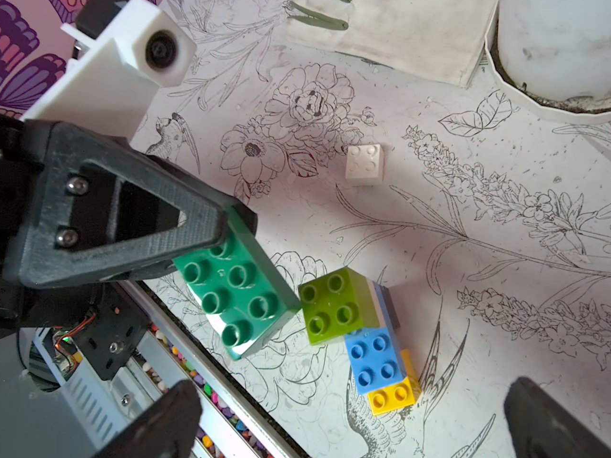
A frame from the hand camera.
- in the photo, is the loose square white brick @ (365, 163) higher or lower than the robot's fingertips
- Higher
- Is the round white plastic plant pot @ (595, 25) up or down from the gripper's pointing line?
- Up
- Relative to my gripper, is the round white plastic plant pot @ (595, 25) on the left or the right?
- Right
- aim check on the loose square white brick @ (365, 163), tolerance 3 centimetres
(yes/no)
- Yes
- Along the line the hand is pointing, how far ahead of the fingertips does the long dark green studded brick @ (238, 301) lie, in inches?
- 1.7 inches
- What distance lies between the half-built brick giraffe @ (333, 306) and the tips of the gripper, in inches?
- 3.1 inches
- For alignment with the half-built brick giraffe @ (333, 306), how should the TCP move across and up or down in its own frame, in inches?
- 0.4 inches to the left, 1.2 inches down
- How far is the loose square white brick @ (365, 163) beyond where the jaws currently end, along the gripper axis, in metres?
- 0.227 metres
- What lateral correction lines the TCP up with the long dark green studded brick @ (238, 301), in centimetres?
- 4.9 centimetres to the left
